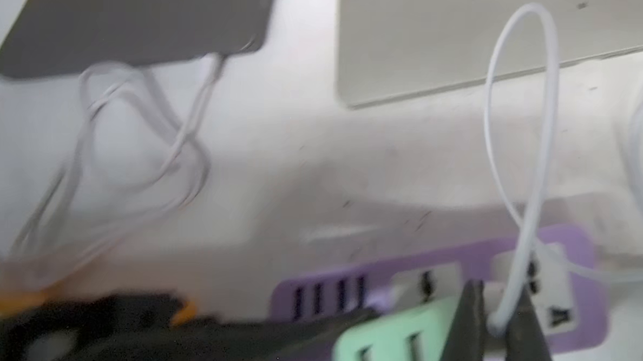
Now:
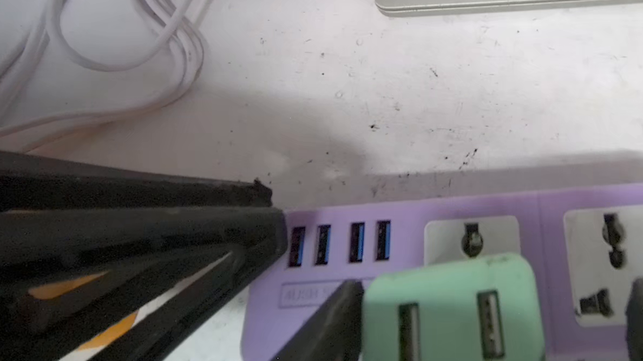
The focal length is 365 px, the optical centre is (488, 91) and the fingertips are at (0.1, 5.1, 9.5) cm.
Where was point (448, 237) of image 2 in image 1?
[409, 284]
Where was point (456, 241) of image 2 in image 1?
[414, 287]
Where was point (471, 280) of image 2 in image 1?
[405, 326]
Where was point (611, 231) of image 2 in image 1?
[531, 265]
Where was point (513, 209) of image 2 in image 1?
[457, 257]
